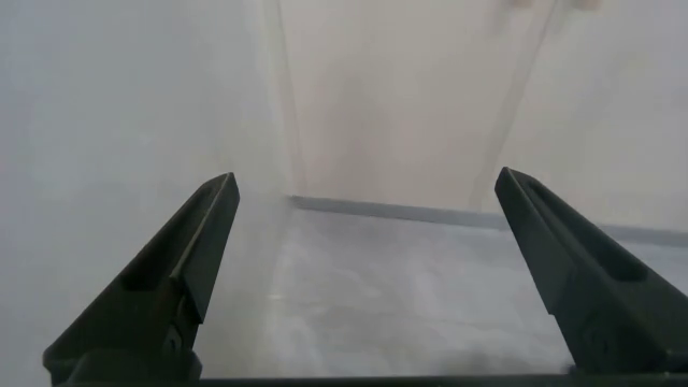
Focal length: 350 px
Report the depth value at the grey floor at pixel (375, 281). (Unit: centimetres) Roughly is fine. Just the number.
80
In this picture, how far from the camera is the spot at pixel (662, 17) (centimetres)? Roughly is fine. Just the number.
48
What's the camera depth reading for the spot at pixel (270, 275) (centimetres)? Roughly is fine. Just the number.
77
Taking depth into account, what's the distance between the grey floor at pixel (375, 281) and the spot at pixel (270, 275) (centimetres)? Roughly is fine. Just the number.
24
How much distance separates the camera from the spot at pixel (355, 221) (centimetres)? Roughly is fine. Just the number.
91
